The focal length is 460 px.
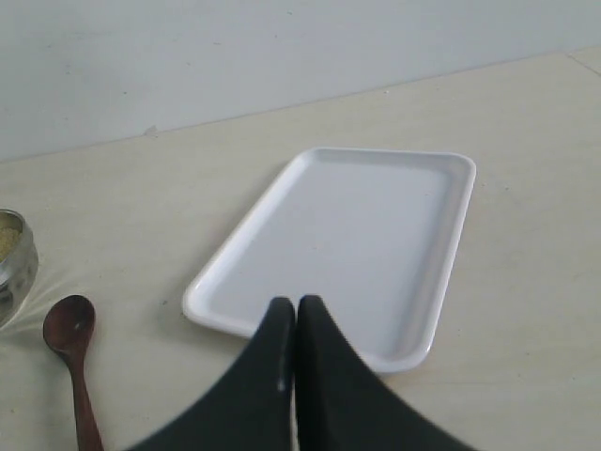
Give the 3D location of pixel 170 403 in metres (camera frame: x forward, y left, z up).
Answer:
(0.312, 0.086, -0.132)

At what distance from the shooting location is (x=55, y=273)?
0.451m

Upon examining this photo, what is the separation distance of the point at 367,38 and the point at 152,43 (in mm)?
282

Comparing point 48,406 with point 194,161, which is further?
point 194,161

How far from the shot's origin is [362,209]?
442 mm

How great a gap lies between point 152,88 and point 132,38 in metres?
0.069

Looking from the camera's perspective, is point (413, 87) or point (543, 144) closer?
point (543, 144)

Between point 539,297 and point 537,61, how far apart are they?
1.444 ft

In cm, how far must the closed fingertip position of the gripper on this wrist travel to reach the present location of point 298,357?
2.2

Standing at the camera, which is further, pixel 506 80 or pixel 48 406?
pixel 506 80

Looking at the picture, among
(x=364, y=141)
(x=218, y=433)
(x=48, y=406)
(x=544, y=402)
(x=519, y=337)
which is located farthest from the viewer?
(x=364, y=141)

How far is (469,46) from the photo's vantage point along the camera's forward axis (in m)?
0.629

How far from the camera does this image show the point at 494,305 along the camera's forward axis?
325mm

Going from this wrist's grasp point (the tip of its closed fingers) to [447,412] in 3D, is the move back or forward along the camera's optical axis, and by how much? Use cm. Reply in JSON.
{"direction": "forward", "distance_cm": 15.1}

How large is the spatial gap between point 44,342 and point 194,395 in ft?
0.502

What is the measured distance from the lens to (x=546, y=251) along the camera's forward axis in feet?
1.170

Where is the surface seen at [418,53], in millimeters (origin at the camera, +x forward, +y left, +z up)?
(631, -162, 207)

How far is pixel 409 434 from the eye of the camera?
0.063 meters

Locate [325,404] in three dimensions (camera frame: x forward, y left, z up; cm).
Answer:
(7.1, -0.4, -3.0)

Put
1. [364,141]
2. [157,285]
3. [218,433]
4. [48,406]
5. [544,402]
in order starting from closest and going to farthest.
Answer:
[218,433] → [544,402] → [48,406] → [157,285] → [364,141]

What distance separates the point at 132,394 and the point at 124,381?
0.015m

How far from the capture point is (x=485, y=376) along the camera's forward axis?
28.5cm

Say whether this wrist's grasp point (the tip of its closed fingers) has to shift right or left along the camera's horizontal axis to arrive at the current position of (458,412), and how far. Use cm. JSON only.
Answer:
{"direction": "right", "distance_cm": 9.3}

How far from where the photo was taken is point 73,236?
49.8 cm

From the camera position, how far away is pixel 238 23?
1.957 ft

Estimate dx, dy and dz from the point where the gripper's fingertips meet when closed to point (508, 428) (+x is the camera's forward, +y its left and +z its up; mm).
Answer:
(137, -116, -91)

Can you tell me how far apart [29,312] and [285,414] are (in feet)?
1.382
